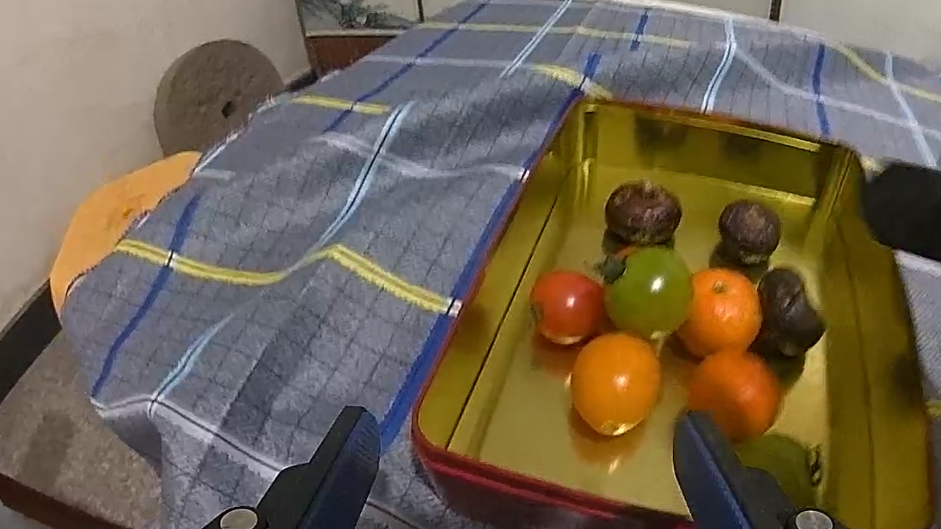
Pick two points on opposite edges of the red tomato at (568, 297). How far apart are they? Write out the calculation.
Physical size ≈ 3.1 cm
Opposite edges: (568, 271), (568, 346)
Size in the image = 346 - 271 = 75 px
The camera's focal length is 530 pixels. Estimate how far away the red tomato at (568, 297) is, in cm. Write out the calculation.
Depth = focal length × physical size / size in the image = 530 × 3.1 / 75 = 21.9 cm
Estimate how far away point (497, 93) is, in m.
0.350
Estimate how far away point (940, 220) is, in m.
0.080
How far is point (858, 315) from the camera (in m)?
0.229
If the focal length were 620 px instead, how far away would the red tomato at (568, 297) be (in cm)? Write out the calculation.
Depth = focal length × physical size / size in the image = 620 × 3.1 / 75 = 25.6 cm
